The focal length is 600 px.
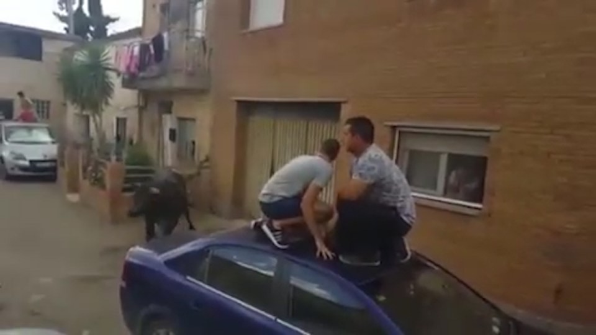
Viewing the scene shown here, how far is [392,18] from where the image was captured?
325 inches

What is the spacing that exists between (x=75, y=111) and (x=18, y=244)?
1531cm

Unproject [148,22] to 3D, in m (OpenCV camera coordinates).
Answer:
(-4.35, -4.23, 17.42)

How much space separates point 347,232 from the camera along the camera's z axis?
4.09 m

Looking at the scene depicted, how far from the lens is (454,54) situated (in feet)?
23.9

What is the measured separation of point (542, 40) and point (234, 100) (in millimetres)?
7133

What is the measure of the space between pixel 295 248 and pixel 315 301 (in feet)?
1.53

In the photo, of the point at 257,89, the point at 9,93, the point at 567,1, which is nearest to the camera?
the point at 567,1

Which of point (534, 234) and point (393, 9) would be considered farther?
point (393, 9)

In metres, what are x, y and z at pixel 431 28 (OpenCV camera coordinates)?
(1.70, -1.78, 7.62)

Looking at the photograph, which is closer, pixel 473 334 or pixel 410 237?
pixel 473 334

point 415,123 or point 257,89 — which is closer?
point 415,123

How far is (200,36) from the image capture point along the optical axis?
13.6 meters

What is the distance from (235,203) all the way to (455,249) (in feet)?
20.2

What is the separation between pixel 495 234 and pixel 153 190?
498cm

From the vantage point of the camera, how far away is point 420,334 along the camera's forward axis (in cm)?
341

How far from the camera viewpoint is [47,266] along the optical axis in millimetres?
8508

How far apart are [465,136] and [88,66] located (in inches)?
506

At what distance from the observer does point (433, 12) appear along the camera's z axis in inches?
298

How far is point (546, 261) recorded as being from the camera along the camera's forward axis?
6242 millimetres

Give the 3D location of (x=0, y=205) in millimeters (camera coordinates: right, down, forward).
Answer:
(-6736, 852, 13547)

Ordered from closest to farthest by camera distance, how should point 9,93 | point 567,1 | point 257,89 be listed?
point 567,1, point 257,89, point 9,93

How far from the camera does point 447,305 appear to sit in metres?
3.82
